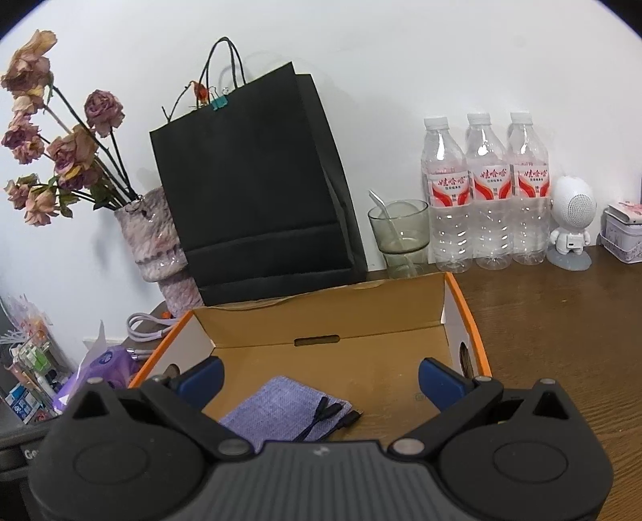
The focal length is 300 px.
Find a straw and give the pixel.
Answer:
[382, 209]

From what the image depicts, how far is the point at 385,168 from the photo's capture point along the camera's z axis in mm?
406

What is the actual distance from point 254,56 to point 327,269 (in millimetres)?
351

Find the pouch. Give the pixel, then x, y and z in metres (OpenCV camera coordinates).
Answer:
[280,412], at (-0.040, 0.119, 0.266)

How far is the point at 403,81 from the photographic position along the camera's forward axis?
32.8 centimetres

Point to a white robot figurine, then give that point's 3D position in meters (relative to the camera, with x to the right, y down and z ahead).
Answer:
[571,224], at (0.356, -0.093, 0.307)

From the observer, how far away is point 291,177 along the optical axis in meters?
0.330

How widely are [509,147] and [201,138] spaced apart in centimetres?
41.7

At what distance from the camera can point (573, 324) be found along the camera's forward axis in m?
0.251

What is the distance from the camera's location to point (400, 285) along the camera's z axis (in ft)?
1.001

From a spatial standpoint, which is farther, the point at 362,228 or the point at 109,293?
the point at 109,293

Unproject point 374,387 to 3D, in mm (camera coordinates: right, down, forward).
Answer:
(52, 97, 279)

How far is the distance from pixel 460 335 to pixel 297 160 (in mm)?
251

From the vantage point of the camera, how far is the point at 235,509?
0.037m

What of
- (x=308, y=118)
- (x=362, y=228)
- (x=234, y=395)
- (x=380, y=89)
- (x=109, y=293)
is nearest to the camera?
(x=308, y=118)

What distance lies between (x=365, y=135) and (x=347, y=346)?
0.293 m

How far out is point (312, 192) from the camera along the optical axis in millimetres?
331

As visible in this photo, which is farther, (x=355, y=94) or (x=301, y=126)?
(x=355, y=94)

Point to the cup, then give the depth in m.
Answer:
[399,237], 0.382 m

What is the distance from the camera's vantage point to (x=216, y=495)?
0.040 meters

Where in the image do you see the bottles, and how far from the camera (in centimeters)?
(487,192), 33.4 centimeters

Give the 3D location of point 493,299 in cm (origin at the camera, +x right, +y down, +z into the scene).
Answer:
(22.1, 1.3, 34.0)

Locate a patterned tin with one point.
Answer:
(624, 232)
